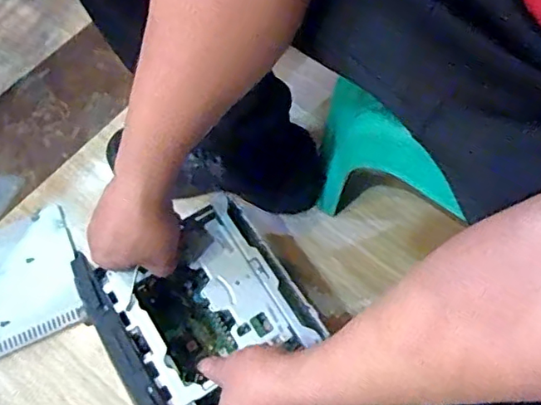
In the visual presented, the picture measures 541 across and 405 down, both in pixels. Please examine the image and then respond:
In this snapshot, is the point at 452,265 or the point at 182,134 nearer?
the point at 452,265

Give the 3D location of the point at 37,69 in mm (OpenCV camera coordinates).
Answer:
(-326, -187, 787)

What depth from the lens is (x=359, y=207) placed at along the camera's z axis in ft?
2.207

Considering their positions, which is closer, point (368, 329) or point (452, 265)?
point (452, 265)

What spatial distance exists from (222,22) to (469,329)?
225mm

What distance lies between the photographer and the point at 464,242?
0.995 ft

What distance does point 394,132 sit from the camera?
1.649ft

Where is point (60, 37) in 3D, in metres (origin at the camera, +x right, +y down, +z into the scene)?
(-0.305, -0.239, 0.816)

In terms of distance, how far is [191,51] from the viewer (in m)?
0.349

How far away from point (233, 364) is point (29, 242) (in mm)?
357

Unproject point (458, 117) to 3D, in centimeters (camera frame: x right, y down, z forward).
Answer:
(11.3, -5.1, 33.0)

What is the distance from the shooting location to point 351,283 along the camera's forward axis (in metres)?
0.631

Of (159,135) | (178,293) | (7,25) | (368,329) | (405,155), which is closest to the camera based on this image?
(368,329)

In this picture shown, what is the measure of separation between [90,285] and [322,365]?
0.258 metres

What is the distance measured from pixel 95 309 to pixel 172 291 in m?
0.119

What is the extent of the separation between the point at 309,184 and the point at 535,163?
36.7 centimetres

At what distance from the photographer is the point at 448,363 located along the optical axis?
28.1 centimetres

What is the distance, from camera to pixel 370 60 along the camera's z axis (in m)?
0.358

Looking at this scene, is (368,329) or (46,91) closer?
(368,329)

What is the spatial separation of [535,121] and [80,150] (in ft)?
1.908

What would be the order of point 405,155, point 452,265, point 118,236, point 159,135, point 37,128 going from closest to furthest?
1. point 452,265
2. point 159,135
3. point 118,236
4. point 405,155
5. point 37,128

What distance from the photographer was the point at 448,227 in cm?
63.5

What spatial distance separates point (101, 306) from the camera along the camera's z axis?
504mm
